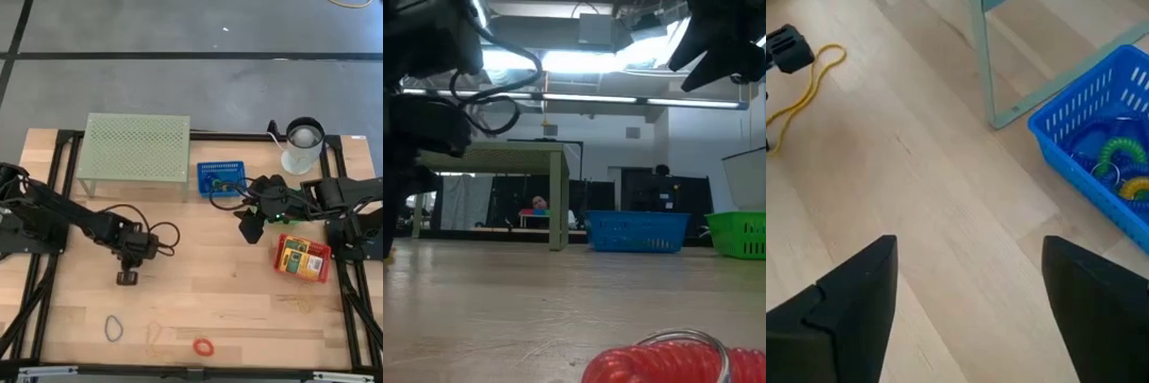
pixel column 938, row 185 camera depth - 35.1 centimetres
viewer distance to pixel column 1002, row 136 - 36.3 centimetres
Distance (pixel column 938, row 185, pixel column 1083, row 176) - 13.0 centimetres
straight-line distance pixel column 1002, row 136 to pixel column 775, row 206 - 23.1 centimetres
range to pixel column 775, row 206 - 36.6 centimetres
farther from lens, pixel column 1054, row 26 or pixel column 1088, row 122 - pixel column 1054, row 26
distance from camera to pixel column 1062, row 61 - 38.7 centimetres
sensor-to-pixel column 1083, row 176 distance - 27.7 centimetres
